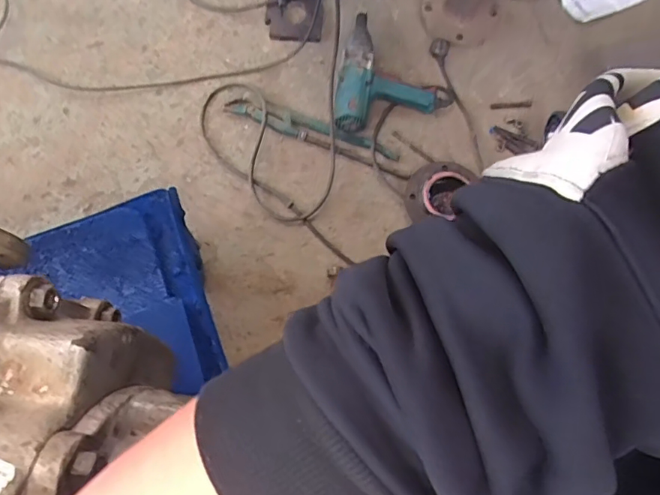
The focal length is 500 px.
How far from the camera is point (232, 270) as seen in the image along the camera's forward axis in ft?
3.147

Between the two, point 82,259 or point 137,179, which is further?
point 137,179

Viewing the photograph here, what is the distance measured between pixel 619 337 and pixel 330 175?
873 millimetres

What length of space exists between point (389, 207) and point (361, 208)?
5.8 centimetres

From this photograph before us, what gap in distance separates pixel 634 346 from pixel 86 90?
1191mm

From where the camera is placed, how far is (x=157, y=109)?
106.6 cm

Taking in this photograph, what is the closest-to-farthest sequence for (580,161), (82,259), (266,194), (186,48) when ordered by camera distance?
(580,161)
(82,259)
(266,194)
(186,48)

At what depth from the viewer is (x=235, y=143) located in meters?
1.074

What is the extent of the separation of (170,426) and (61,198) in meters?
0.927

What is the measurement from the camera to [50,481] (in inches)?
12.38

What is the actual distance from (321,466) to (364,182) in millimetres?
857

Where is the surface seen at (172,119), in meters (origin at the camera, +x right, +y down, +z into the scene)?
(-0.335, -0.273, 1.060)

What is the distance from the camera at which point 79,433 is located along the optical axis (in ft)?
1.150

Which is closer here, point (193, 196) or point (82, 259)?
point (82, 259)

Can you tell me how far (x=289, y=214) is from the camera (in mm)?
980

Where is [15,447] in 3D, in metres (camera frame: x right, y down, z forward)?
(-0.206, 0.131, 0.325)

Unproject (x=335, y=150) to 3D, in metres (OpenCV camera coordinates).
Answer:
(0.012, -0.199, 1.019)

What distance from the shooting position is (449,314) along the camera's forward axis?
6.57 inches

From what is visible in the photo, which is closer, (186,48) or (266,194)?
(266,194)

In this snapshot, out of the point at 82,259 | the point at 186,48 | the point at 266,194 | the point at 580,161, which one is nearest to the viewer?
the point at 580,161

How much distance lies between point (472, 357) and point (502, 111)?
1.019m

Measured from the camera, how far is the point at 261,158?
107.9 centimetres

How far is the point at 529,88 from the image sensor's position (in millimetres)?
1113
